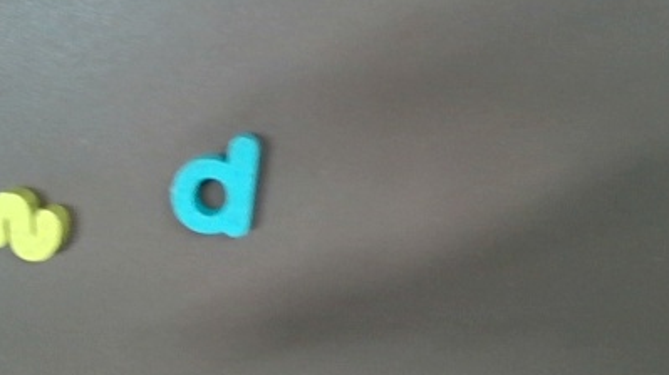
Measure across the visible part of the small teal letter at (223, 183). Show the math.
Actual span: about 2.6 cm
Opposite edges: (173, 178), (256, 187)
Span in pixels = sqrt((256 - 173)^2 + (187 - 178)^2) = 83 px
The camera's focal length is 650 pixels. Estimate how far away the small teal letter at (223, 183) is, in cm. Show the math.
Distance from the camera = focal length * actual span / span in pixels = 650 * 2.6 / 83 = 20.4 cm
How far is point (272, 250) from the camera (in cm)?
21.0
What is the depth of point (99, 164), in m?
0.203
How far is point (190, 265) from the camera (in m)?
0.212
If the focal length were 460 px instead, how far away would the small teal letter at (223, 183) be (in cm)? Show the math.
Distance from the camera = focal length * actual span / span in pixels = 460 * 2.6 / 83 = 14.4 cm
